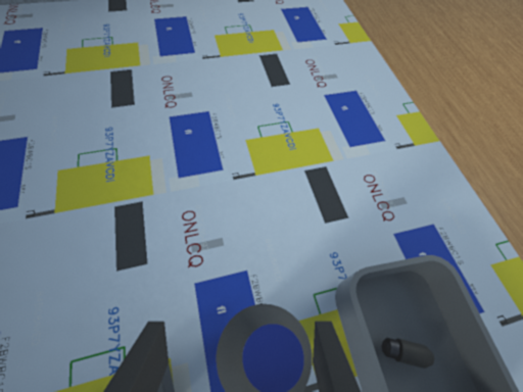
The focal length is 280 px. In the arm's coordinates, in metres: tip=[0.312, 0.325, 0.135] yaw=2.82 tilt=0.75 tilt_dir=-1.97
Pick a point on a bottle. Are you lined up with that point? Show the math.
Bottle: at (264, 351)
Going straight down, the gripper lands at: (239, 343)
Offset right in the picture ≈ 0.012 m
Offset up in the picture ≈ -0.003 m
Picture right, in the arm's axes = (cos(yaw), sin(yaw)) = (cos(2.82), sin(2.82)) = (-0.949, 0.316)
Picture up, in the arm's axes = (-sin(yaw), cos(yaw)) = (-0.316, -0.949)
Move = offset right × picture right + offset up × picture up = 0.012 × (-0.949, 0.316) + (-0.003) × (-0.316, -0.949) = (-0.010, 0.007) m
New position = tip + move = (0.312, 0.325) + (-0.010, 0.007) = (0.302, 0.332) m
Length of the move = √((-0.010)² + 0.007²) = 0.012 m
Lined up (within 0.02 m)? 0.012 < 0.02, so yes
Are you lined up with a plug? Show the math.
Plug: at (407, 352)
Going straight down, the gripper lands at: (239, 343)
Offset right in the picture ≈ 0.169 m
Offset up in the picture ≈ -0.007 m
Picture right, in the arm's axes = (cos(yaw), sin(yaw)) = (cos(2.82), sin(2.82)) = (-0.949, 0.316)
Picture up, in the arm's axes = (-sin(yaw), cos(yaw)) = (-0.316, -0.949)
Move = offset right × picture right + offset up × picture up = 0.169 × (-0.949, 0.316) + (-0.007) × (-0.316, -0.949) = (-0.158, 0.060) m
New position = tip + move = (0.312, 0.325) + (-0.158, 0.060) = (0.154, 0.385) m
Length of the move = √((-0.158)² + 0.060²) = 0.169 m
Lined up (within 0.02 m)? 0.169 ≥ 0.02, so no
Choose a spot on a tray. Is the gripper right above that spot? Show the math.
Tray: at (420, 317)
Going straight down, the gripper lands at: (239, 343)
Offset right in the picture ≈ 0.204 m
Offset up in the picture ≈ 0.027 m
Picture right, in the arm's axes = (cos(yaw), sin(yaw)) = (cos(2.82), sin(2.82)) = (-0.949, 0.316)
Picture up, in the arm's axes = (-sin(yaw), cos(yaw)) = (-0.316, -0.949)
Move = offset right × picture right + offset up × picture up = 0.204 × (-0.949, 0.316) + 0.027 × (-0.316, -0.949) = (-0.202, 0.039) m
New position = tip + move = (0.312, 0.325) + (-0.202, 0.039) = (0.110, 0.364) m
Length of the move = √((-0.202)² + 0.039²) = 0.206 m
Lined up (within 0.02 m)? 0.206 ≥ 0.02, so no
